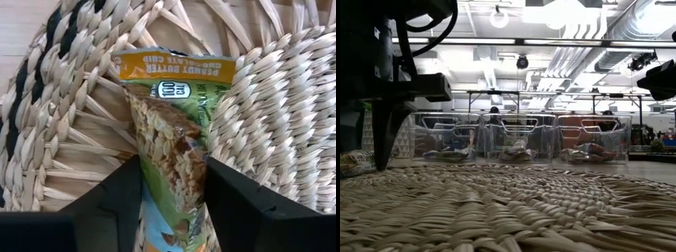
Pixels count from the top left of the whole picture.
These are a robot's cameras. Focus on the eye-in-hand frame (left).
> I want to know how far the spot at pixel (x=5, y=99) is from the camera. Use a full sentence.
The spot at pixel (x=5, y=99) appears at a camera distance of 9.1cm.
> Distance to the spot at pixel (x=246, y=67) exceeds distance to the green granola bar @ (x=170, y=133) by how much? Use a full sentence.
The distance from the camera to the spot at pixel (x=246, y=67) minus the distance to the green granola bar @ (x=170, y=133) comes out to 2.3cm.
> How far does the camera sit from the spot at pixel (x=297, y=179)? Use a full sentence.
In camera coordinates, the spot at pixel (x=297, y=179) has a depth of 12.9cm.
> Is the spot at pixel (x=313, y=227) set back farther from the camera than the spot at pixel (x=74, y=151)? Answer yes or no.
no
